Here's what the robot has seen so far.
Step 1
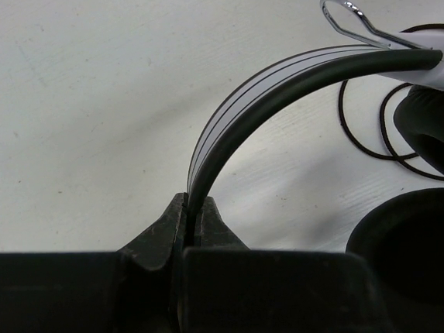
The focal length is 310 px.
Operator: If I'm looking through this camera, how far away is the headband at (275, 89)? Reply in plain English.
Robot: The headband at (275, 89) has a depth from the camera of 0.108m.
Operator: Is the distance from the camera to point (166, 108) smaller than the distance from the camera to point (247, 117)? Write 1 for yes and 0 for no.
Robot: 0
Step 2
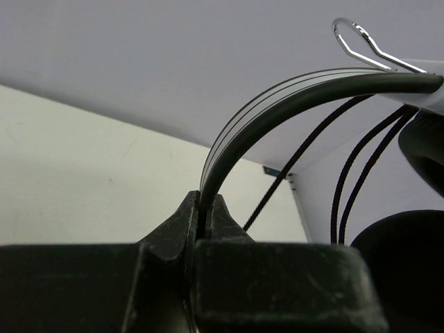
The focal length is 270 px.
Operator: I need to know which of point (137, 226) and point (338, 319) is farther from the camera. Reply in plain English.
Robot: For point (137, 226) versus point (338, 319), the deeper object is point (137, 226).
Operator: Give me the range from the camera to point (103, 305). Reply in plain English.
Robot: The z-distance from the camera to point (103, 305) is 0.032m.
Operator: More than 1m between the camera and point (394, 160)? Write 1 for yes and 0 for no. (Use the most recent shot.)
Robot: 0
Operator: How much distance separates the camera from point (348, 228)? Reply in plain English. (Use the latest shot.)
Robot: From the lens, point (348, 228) is about 0.802m away.
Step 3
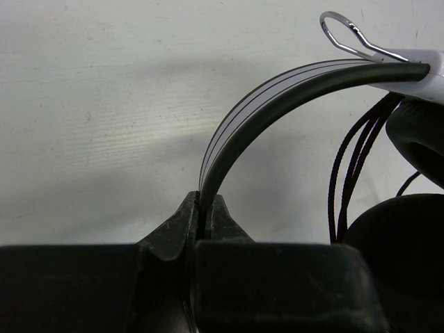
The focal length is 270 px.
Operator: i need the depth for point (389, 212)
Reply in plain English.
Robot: Point (389, 212) is at a depth of 0.178m.
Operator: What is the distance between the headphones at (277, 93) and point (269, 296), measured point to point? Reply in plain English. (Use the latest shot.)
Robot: The real-world distance between the headphones at (277, 93) and point (269, 296) is approximately 0.091m.
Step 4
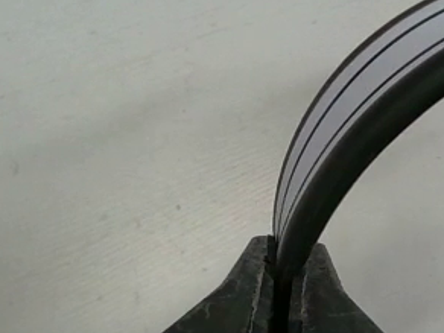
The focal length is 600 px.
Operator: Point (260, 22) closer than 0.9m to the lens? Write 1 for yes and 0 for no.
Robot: 1
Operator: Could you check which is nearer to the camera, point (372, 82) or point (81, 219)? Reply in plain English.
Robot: From the camera's viewpoint, the closer of point (372, 82) and point (81, 219) is point (372, 82).
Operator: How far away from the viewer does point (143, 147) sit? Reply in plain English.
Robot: The photo places point (143, 147) at a depth of 0.355m.
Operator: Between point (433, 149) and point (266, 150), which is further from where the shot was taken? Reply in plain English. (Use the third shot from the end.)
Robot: Of point (266, 150) and point (433, 149), the one sitting further away is point (266, 150).
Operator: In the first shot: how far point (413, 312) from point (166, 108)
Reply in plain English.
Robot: A straight line from point (413, 312) to point (166, 108) would be 0.264m long.
